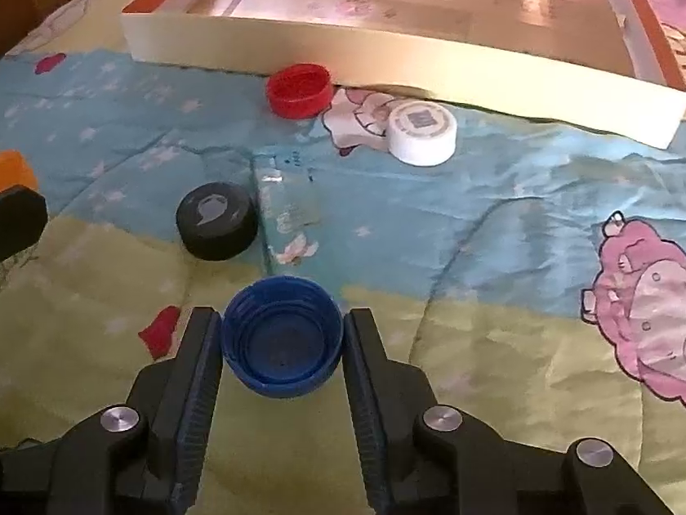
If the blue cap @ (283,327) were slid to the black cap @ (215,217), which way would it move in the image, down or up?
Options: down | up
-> up
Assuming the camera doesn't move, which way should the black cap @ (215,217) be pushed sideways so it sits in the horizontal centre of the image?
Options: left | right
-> right
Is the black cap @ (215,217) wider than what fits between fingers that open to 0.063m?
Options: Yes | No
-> No
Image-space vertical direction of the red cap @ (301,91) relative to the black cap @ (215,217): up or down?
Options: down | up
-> up
